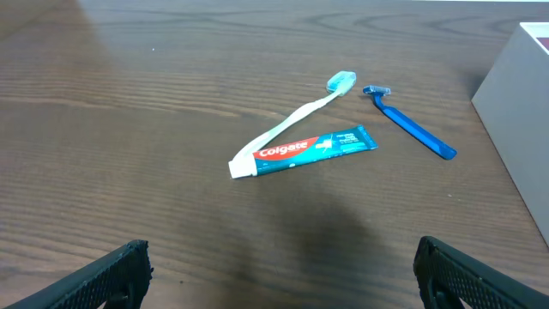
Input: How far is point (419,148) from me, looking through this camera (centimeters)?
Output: 28.1 cm.
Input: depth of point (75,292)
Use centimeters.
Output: 6.6 cm.
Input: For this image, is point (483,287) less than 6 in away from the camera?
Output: Yes.
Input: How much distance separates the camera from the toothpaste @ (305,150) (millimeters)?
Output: 266 mm.
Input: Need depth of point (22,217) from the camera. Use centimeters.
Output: 24.6 cm.
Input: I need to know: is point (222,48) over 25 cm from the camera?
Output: Yes.
